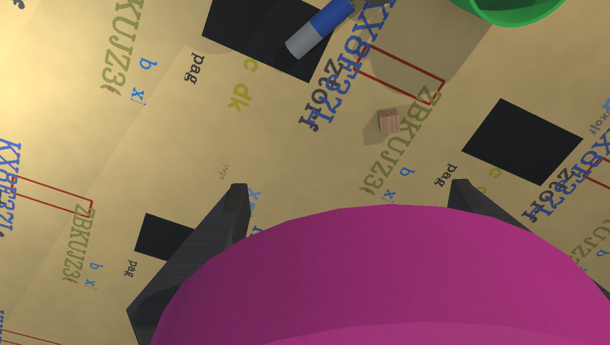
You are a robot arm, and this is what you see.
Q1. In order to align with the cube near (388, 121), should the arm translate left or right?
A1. right

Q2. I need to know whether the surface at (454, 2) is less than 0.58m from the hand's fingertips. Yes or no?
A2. Yes.

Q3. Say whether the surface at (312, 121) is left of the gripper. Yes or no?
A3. Yes.

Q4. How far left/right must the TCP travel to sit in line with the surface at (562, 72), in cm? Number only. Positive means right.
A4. 24.5

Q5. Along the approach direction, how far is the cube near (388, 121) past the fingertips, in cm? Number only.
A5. 28.1

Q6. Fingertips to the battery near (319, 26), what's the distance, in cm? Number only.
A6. 27.7

